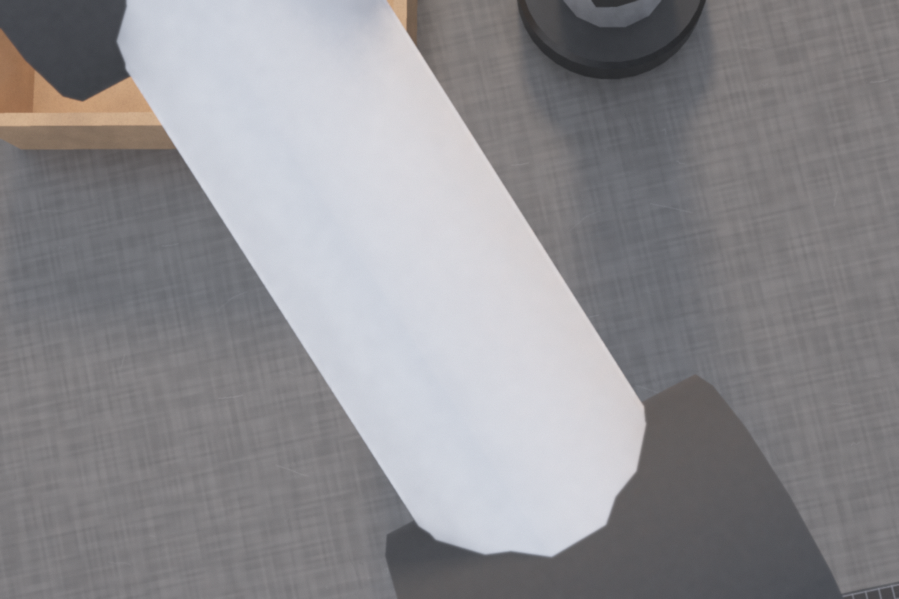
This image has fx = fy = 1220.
measured depth of pixel x=279, y=421 = 0.89 meters
pixel x=456, y=509 observed depth = 0.29 meters
which farther pixel x=660, y=528 or pixel x=83, y=147 = pixel x=83, y=147
